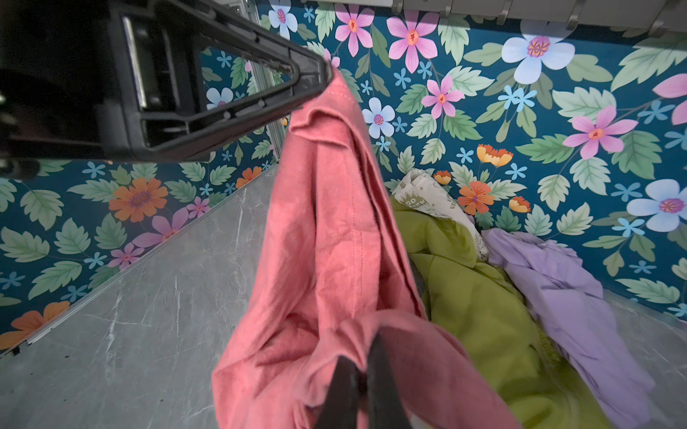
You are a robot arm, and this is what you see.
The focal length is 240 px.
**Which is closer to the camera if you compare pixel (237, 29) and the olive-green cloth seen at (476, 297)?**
pixel (237, 29)

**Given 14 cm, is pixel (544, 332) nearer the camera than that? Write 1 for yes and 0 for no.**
0

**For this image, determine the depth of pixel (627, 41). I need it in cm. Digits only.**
29.2

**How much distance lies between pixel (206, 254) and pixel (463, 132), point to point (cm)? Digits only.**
58.4

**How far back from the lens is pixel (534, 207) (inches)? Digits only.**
18.4

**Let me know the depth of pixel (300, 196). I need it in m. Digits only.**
0.123

